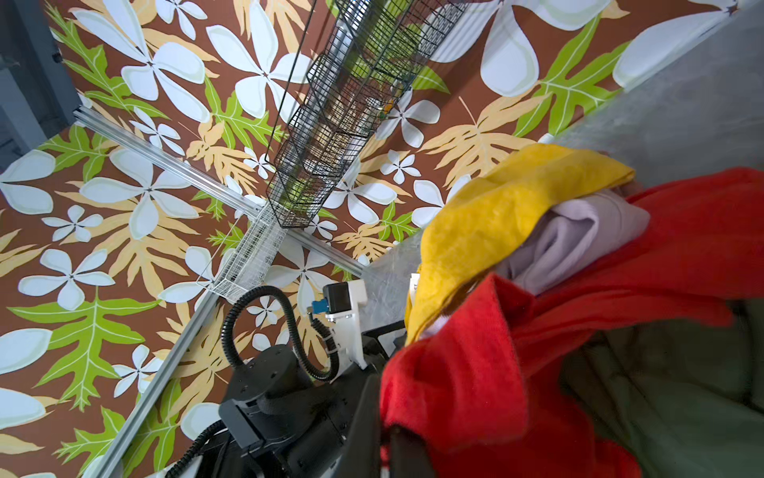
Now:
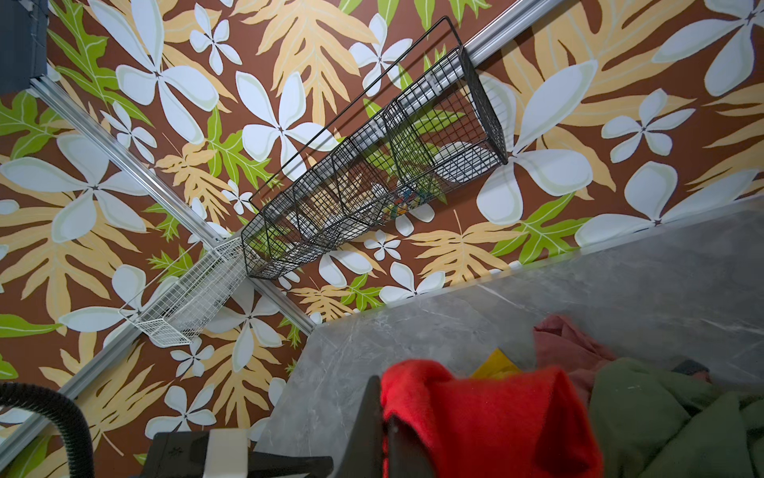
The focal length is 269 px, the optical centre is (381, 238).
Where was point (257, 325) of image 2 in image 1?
[312, 276]
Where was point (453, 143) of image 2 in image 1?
[434, 12]
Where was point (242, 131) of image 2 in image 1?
[236, 92]
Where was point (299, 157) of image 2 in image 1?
[290, 97]
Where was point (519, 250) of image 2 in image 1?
[546, 119]
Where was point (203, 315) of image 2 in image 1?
[258, 271]
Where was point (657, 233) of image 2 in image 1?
[729, 22]
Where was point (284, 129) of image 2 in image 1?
[268, 73]
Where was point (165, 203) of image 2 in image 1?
[206, 189]
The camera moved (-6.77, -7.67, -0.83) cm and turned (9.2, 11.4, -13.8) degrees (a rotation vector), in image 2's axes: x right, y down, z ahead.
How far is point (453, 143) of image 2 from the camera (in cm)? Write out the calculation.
Match in image 1: (434, 12)
Lens distortion: small, but non-square pixels can throw off triangulation
Depth by eye: about 47.9 cm
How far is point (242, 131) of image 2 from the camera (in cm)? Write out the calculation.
Match in image 1: (236, 92)
Lens distortion: small, but non-square pixels can throw off triangulation
Depth by eye: about 58.4 cm
